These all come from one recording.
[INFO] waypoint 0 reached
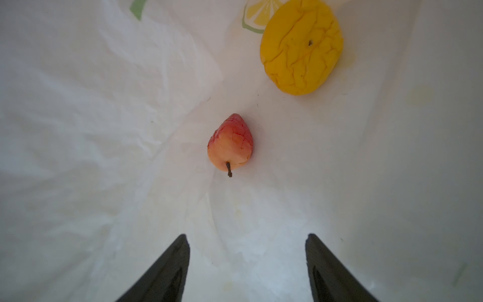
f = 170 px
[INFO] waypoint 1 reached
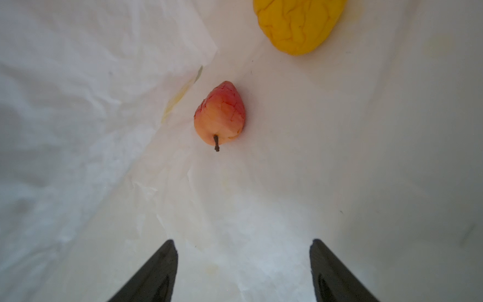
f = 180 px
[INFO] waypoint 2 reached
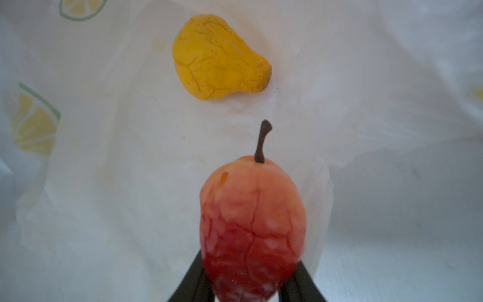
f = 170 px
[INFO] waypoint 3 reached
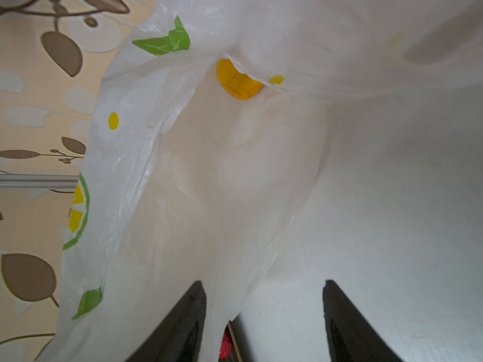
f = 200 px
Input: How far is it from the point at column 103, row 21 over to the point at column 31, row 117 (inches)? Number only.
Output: 11.7
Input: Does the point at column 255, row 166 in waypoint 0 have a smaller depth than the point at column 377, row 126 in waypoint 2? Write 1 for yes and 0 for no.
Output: 0
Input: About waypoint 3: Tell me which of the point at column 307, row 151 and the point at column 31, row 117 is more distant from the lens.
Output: point at column 31, row 117
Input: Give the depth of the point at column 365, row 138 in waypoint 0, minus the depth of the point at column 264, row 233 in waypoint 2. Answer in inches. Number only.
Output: 2.5
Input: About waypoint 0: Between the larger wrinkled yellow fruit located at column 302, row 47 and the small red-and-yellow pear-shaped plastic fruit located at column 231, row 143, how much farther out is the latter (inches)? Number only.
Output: 2.0
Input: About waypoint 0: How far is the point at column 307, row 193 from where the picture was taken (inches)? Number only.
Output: 5.9
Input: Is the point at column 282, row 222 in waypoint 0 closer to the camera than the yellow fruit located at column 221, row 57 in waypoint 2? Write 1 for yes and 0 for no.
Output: 0
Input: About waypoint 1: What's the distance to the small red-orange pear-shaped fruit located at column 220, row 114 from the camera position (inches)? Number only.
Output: 6.8
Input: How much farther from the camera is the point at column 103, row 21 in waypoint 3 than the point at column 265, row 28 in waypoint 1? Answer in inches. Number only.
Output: 8.8
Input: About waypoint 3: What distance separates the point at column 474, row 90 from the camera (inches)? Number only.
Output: 4.3
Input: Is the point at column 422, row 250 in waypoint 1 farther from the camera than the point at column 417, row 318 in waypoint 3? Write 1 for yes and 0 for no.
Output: 0
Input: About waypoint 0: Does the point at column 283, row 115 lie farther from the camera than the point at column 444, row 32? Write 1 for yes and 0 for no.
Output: 1
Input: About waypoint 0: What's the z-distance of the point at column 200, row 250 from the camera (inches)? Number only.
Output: 10.1
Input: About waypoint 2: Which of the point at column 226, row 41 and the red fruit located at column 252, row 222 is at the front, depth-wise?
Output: red fruit located at column 252, row 222
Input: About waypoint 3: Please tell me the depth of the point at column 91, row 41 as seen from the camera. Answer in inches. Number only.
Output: 15.2
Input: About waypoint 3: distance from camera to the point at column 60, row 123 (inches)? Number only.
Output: 21.1
